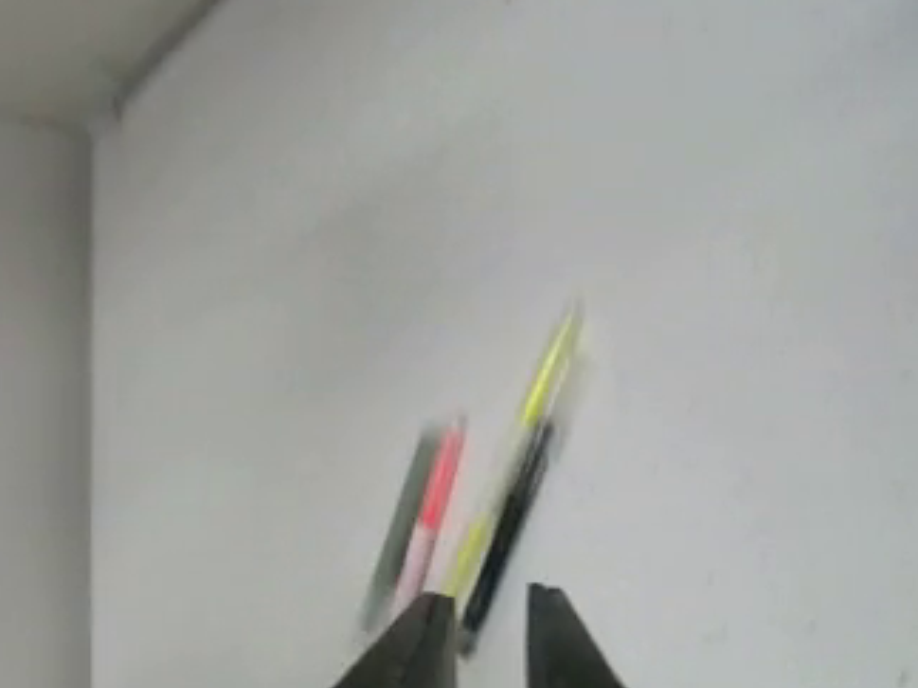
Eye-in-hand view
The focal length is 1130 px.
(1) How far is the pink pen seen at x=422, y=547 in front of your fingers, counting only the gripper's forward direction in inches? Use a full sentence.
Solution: The gripper's remaining advance to be level with the pink pen seen at x=422, y=547 is 8.8 inches.
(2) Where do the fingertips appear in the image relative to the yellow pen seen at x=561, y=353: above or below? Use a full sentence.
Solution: In the image, the fingertips are below the yellow pen seen at x=561, y=353.
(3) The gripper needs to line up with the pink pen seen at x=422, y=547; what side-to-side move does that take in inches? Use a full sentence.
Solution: Measured left/right from the fingertips, the pink pen seen at x=422, y=547 sits 1.7 inches left.
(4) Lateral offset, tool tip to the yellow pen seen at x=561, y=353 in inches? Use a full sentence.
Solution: The left/right gap between the gripper fingers and the yellow pen seen at x=561, y=353 measures 0.7 inches right.
